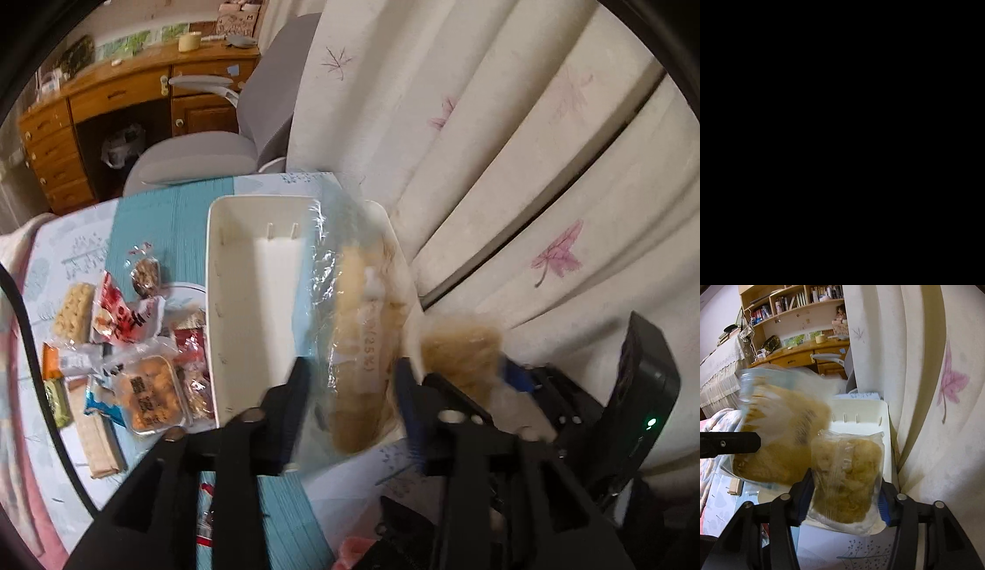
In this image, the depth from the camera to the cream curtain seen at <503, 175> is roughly 20 centimetres.
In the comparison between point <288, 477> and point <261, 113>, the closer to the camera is point <288, 477>.
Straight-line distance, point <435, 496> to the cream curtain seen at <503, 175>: 41 centimetres.
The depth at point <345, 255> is 10 centimetres.
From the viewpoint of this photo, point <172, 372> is 24 centimetres away.
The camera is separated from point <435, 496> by 30 centimetres.
